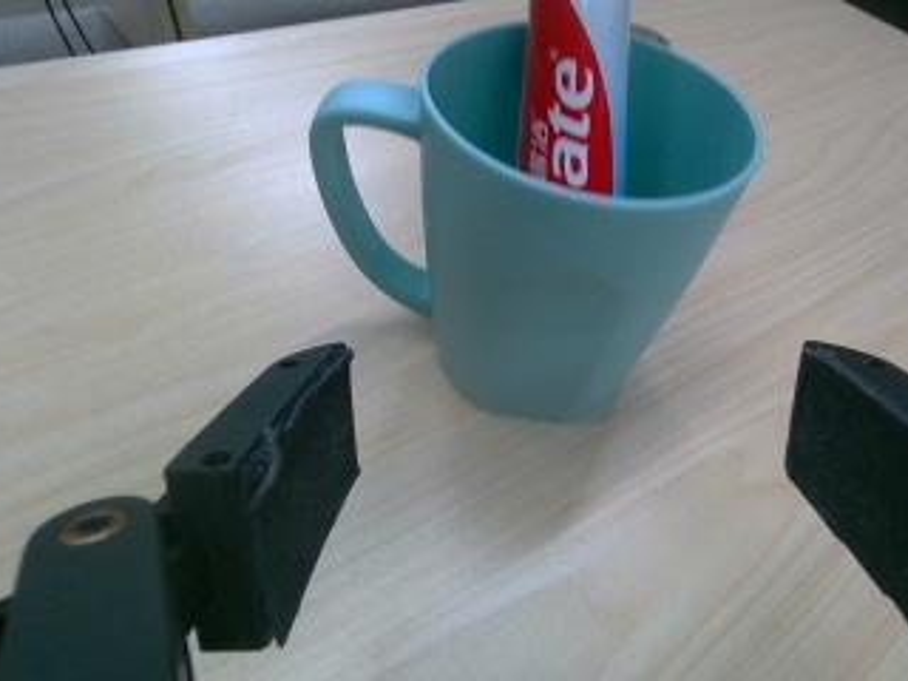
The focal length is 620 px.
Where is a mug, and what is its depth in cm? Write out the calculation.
Pixel: (546, 290)
Edge pixels: (351, 83), (681, 294)
Span in the image = sqrt((681 - 351)**2 + (294 - 83)**2) = 392 px
Actual span ~ 10.4 cm
Distance from the camera = focal length * actual span / span in the image = 620 * 10.4 / 392 = 16.4 cm
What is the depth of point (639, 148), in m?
0.196
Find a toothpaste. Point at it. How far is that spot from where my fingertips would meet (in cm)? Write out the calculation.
Where the fingertips would meet: at (563, 381), depth ~ 11.4 cm
Toothpaste: at (574, 80), depth ~ 14.7 cm
Forward = object depth - fingertip depth = 14.7 - 11.4 = 3.3 cm
Right of the fingertips ~ 0.6 cm
Down from the fingertips ~ -7.0 cm
Distance = sqrt(forward**2 + right**2 + down**2) = sqrt(3.3**2 + 0.6**2 + (-7.0)**2) = 7.8 cm
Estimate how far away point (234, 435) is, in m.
0.070
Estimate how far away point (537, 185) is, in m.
0.129
